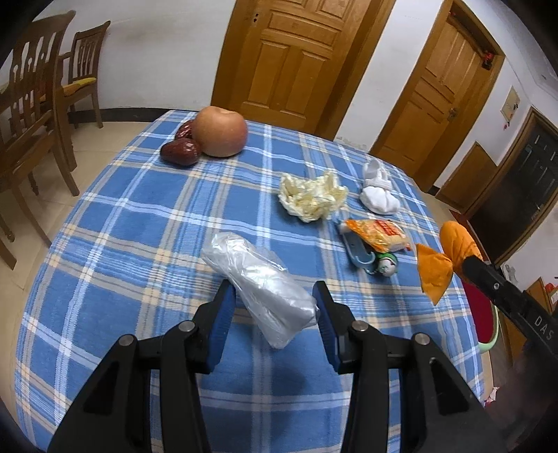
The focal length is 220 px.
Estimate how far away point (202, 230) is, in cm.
18.6
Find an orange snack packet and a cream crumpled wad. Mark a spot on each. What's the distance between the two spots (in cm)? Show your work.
Orange snack packet: at (377, 235), depth ~ 20.0 cm
Cream crumpled wad: at (312, 195), depth ~ 20.1 cm
Difference in the image plane ~ 7.7 cm
Depth difference = 20.1 - 20.0 = 0.1 cm
Straight-line distance = sqrt(difference in the image plane**2 + depth difference**2) = sqrt(7.7**2 + 0.1**2) = 7.7 cm
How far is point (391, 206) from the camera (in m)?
0.27
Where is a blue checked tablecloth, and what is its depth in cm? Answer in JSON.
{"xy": [140, 223], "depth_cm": 17.0}
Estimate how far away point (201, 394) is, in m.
0.10
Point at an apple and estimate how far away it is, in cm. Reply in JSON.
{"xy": [220, 131], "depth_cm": 22.9}
